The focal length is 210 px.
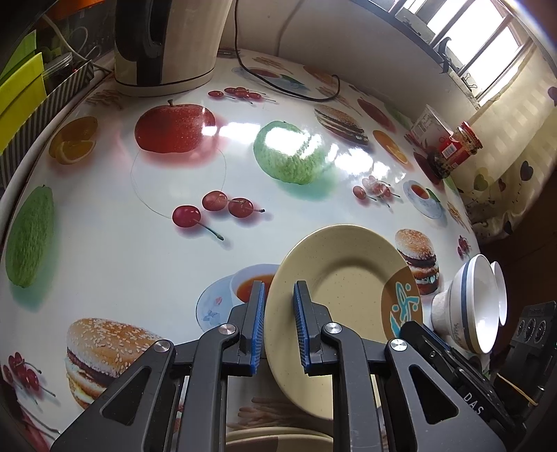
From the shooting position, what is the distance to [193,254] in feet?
0.45

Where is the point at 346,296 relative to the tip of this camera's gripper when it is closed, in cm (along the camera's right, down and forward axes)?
(5.2, 1.1, 1.7)

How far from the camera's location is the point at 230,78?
0.24 m

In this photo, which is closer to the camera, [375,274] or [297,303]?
[297,303]

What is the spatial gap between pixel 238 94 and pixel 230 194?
15.8cm

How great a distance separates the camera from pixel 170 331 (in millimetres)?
111

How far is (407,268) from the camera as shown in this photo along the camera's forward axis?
0.547 feet

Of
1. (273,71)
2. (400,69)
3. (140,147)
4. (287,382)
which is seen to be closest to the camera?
(287,382)

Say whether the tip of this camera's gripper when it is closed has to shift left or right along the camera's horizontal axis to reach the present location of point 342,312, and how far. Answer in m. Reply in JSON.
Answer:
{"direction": "right", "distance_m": 0.048}

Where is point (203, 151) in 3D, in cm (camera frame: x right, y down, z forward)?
(-6.4, -7.2, 17.1)

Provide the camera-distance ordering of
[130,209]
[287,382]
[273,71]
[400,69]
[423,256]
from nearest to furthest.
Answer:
1. [287,382]
2. [130,209]
3. [423,256]
4. [273,71]
5. [400,69]

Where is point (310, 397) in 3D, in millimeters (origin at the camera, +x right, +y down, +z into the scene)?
(20, 99, 100)

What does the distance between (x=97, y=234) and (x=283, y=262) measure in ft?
0.44

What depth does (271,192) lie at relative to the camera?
17.7cm

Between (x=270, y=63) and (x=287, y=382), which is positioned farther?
(x=270, y=63)

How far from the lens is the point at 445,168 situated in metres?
0.33

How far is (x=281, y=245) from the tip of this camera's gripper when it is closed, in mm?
40

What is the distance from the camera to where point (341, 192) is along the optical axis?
0.21 meters

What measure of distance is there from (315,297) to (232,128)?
0.574 ft

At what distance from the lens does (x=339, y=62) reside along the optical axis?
356 millimetres

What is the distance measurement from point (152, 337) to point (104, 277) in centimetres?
5.2

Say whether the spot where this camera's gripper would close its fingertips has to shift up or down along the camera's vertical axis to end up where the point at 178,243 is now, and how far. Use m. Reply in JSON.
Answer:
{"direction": "up", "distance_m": 0.028}

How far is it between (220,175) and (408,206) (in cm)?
24.0

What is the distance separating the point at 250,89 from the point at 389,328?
313mm

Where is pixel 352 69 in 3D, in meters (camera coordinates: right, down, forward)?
(0.175, -0.385, 0.368)

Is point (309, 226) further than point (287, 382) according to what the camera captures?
Yes

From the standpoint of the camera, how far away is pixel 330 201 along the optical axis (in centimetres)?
19.7
